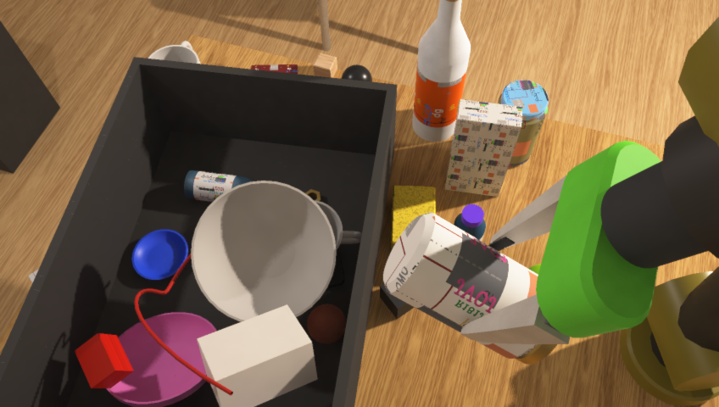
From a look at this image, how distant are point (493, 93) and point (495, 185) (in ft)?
3.687

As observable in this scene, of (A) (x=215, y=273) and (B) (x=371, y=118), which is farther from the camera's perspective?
(B) (x=371, y=118)

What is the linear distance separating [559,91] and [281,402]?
5.030 ft

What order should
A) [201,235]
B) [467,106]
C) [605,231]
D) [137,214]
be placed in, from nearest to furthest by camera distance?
1. [605,231]
2. [201,235]
3. [467,106]
4. [137,214]

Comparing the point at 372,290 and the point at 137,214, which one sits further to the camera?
the point at 137,214

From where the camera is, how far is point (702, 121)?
30.6cm

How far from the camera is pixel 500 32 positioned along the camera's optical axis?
2160mm

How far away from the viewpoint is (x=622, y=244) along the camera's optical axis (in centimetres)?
37.0

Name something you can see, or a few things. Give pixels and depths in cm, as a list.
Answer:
- box (259, 359): 69.7 cm
- block (103, 360): 76.5 cm

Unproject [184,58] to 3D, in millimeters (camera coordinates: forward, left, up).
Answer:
(1076, 302, 251)

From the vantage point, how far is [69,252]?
0.810 m

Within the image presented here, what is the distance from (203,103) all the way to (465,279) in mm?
626

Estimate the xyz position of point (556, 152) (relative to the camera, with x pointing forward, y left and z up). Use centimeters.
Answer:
(104.3, -32.9, 8.6)

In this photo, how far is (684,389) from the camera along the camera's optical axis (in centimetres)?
79.0

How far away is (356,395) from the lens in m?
0.851

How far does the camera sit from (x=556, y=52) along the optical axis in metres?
2.109

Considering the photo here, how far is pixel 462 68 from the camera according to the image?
3.005ft

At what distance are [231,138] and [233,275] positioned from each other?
31.8 cm
